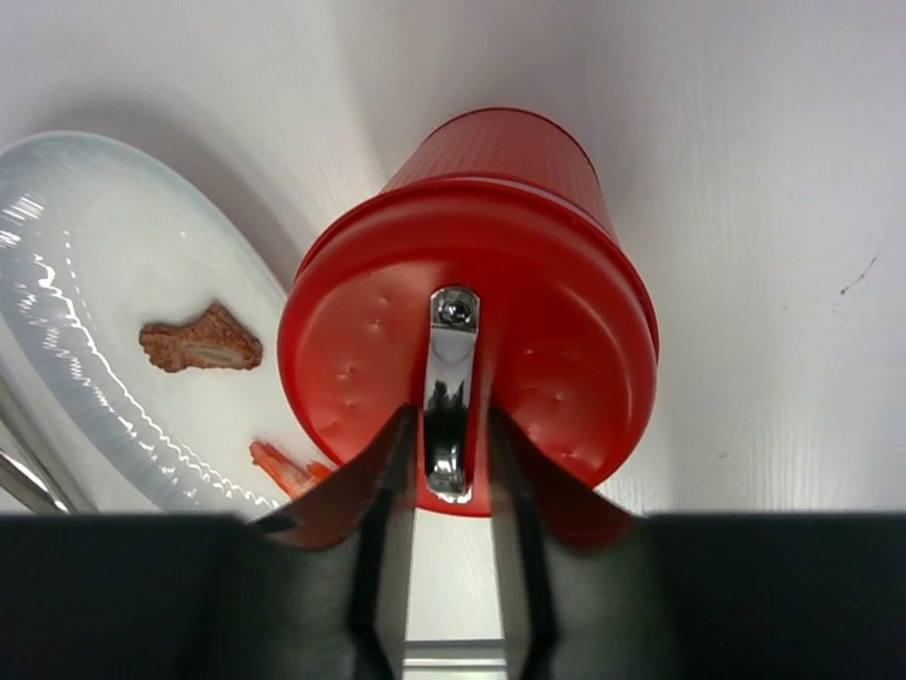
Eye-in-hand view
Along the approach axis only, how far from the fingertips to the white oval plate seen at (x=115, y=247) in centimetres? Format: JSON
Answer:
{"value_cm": 17.0}
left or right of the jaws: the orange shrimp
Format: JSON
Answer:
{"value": "left"}
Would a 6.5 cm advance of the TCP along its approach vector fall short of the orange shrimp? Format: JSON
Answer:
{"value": true}
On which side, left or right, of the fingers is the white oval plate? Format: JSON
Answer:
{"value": "left"}
